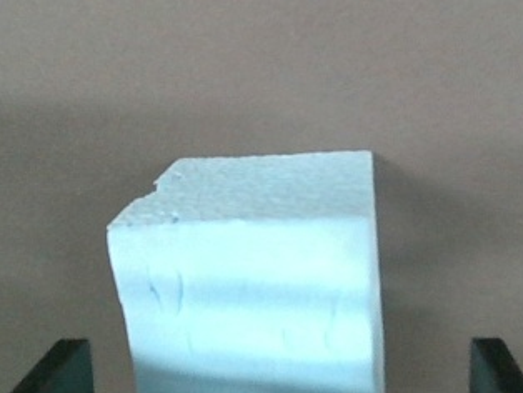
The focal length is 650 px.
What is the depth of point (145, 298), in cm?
13.9
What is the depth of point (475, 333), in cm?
20.4
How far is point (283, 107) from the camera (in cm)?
19.2
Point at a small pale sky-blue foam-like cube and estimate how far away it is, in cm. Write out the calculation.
Pixel: (245, 263)
Endpoints: (125, 320), (380, 308)
Apparent size = √((380 − 125)² + (320 − 308)²) = 255 px
Physical size ≈ 5.5 cm
Distance = focal length × physical size / apparent size = 650 × 5.5 / 255 = 14.0 cm
